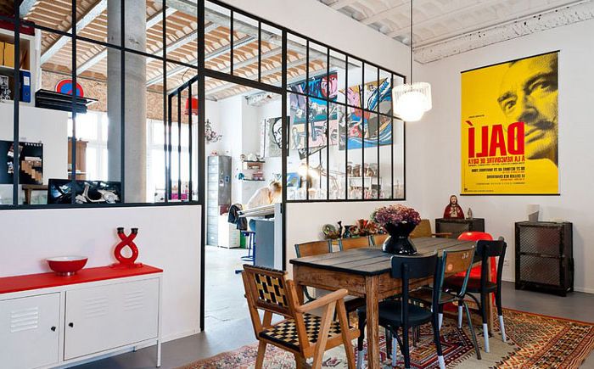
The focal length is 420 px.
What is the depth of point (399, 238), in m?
3.60
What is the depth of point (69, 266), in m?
2.93
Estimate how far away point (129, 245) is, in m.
3.37
